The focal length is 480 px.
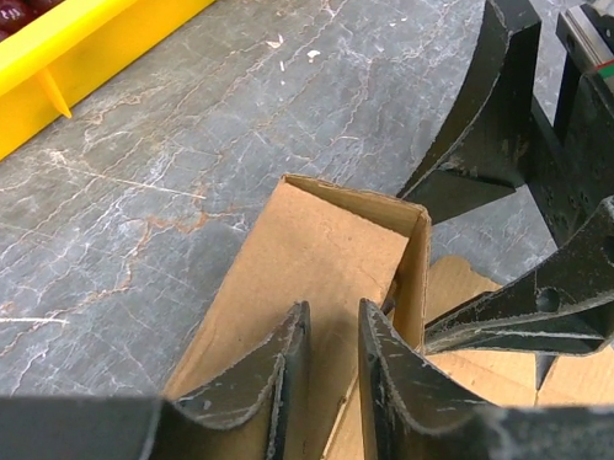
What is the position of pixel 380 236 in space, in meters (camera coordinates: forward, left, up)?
(0.162, -0.025, -0.002)

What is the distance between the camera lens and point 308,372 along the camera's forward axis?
140 mm

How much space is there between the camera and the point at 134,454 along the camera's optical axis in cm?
3.7

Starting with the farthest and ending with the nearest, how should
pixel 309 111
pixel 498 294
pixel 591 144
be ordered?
pixel 309 111, pixel 498 294, pixel 591 144

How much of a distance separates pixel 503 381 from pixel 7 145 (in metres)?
0.276

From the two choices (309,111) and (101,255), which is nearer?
(101,255)

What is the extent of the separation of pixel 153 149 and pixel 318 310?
162mm

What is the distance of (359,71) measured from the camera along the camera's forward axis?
311 millimetres

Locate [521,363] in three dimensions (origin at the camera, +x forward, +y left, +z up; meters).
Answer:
(0.241, -0.112, -0.070)

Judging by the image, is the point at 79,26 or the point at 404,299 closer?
the point at 404,299

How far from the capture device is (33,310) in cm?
22.9

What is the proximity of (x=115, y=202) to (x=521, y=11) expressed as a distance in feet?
0.669

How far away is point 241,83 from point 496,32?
175 millimetres

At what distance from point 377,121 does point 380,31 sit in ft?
0.245

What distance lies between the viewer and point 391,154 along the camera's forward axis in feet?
0.946

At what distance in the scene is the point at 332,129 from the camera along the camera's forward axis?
0.290 m

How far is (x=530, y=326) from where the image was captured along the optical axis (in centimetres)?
17.4

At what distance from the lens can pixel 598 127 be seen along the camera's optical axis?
134 mm

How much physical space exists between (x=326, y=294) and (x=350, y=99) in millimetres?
179

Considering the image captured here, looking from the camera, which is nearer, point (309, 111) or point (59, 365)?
point (59, 365)

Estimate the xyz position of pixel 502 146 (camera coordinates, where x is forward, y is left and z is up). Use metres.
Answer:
(0.194, -0.080, 0.034)

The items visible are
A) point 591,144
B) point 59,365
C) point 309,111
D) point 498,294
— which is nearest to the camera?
point 591,144

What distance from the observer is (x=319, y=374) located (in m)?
0.146
